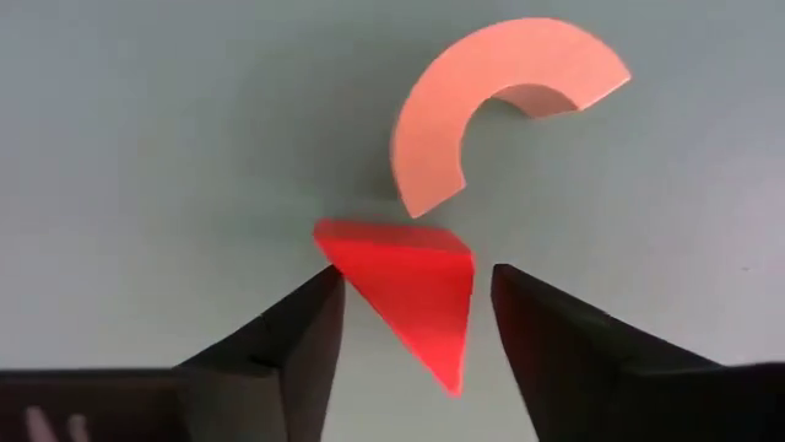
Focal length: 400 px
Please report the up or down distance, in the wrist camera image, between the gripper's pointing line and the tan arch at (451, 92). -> Shift 5 cm up to line up.
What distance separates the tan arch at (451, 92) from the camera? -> The tan arch at (451, 92) sits about 9 cm away.
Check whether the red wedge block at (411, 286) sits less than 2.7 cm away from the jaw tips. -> Yes
